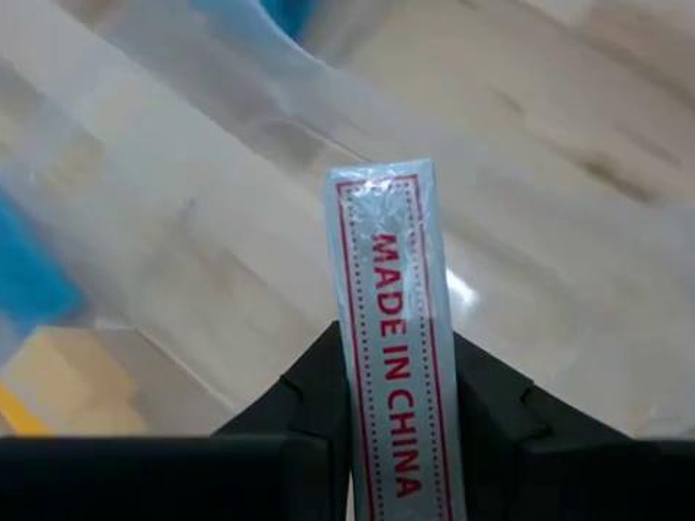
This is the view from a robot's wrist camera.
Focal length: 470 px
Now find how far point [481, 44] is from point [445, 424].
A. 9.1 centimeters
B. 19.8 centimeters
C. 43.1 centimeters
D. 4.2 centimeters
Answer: B
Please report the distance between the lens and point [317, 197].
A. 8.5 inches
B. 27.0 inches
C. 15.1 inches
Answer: A
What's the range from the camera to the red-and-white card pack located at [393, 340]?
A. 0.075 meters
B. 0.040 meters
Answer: A
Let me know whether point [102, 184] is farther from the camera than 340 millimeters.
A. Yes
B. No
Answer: B
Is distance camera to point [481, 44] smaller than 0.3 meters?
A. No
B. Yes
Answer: B
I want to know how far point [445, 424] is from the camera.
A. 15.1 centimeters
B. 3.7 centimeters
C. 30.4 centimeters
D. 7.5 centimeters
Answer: D
